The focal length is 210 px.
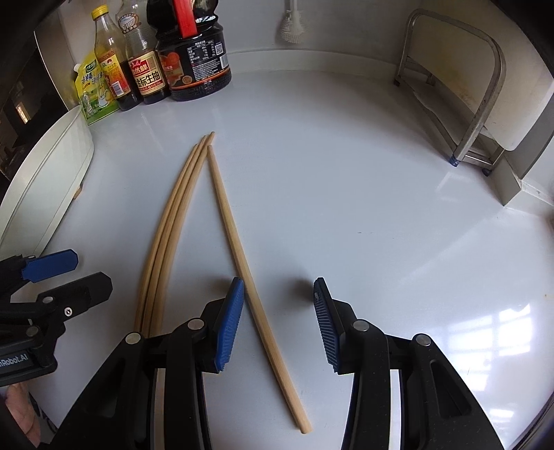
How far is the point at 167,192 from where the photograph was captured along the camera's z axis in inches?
6.51

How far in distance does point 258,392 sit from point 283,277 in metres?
0.07

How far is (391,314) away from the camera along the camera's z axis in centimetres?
11.4

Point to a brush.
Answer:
[293, 20]

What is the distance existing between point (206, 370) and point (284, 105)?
0.847ft

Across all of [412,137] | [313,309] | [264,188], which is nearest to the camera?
[313,309]

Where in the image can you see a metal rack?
(477,90)

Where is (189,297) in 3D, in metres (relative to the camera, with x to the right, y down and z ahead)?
(-0.057, 0.040, 0.125)

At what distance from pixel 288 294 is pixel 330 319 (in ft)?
0.15

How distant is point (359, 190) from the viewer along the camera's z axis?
0.512ft

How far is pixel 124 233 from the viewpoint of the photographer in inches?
5.89

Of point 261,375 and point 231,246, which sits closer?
point 261,375

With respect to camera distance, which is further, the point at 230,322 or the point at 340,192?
the point at 340,192

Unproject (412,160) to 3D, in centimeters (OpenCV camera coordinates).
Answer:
(13.5, -7.6, 17.2)

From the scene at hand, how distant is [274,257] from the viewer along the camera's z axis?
135 mm

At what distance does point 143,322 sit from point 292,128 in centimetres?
21.3

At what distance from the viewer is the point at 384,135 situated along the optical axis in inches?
7.47

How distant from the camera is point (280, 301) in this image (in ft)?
0.40

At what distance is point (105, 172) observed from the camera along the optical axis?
193mm
